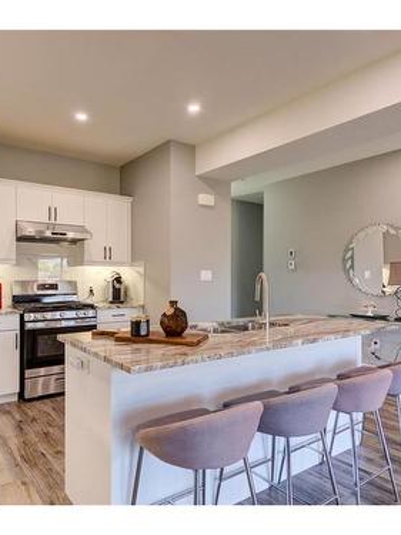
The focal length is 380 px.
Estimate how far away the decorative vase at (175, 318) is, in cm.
215.2
